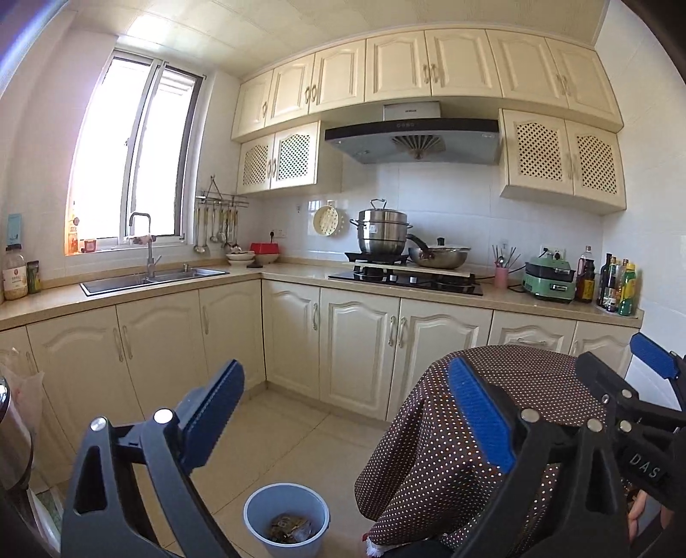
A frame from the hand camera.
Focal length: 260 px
> Is the spot at pixel (416,108) more in the foreground than the spot at pixel (152,363)? (yes/no)
no
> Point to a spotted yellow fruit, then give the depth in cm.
not in frame
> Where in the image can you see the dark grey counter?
no dark grey counter in view
> Point to the dotted tablecloth, then give the depth in cm.
(444,433), 35.1 cm
